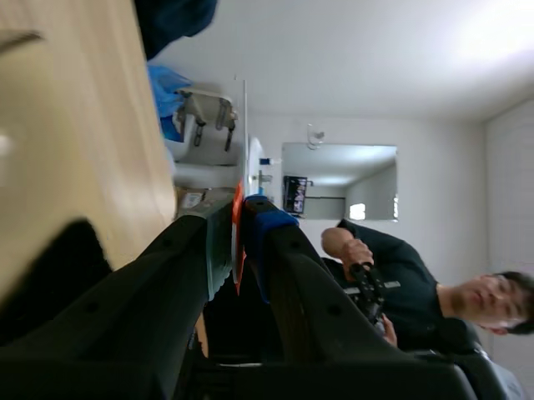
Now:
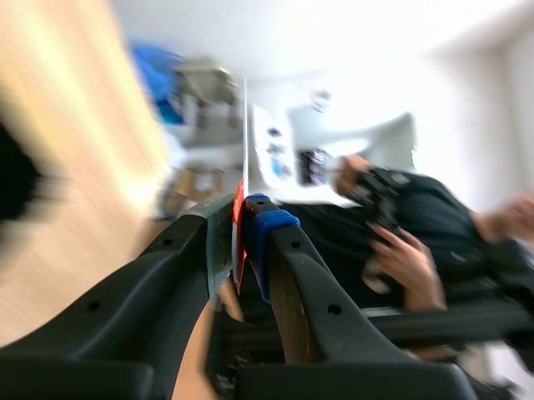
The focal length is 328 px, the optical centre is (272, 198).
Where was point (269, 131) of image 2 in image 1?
[261, 160]
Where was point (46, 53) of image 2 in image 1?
[101, 148]
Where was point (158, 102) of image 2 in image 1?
[161, 118]
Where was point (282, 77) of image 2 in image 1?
[281, 111]
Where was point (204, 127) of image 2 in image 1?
[200, 146]
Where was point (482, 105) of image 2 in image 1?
[461, 169]
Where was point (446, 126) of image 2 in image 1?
[426, 182]
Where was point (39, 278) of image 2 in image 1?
hidden
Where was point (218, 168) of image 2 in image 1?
[206, 188]
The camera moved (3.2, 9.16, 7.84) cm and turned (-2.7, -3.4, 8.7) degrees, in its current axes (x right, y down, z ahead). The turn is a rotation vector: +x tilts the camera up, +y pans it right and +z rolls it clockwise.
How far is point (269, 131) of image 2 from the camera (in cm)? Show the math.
Same point in image 1: (261, 160)
Lens distortion: small
Corrected for the turn = (261, 160) rotated by (2.7, 3.4, -8.7) degrees = (274, 145)
Disparity in y = 145 - 131 = 14 px
Pixels from centre = 145 - 198 = -53 px
Depth = (focal length * move down - pixels from centre * move ahead) / disparity = (328 * 9.16 - (-53) * 7.84) / 14 = (3004.48 - (-415.52)) / 14 = 3420 / 14 = 244.3 cm
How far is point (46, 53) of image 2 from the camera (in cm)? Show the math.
Same point in image 1: (101, 148)
Lens distortion: small
Corrected for the turn = (101, 148) rotated by (2.7, 3.4, -8.7) degrees = (117, 158)
Disparity in y = 158 - 53 = 105 px
Pixels from centre = 158 - 198 = -40 px
Depth = (focal length * move down - pixels from centre * move ahead) / disparity = (328 * 9.16 - (-40) * 7.84) / 105 = (3004.48 - (-313.6)) / 105 = 3318.08 / 105 = 31.6 cm
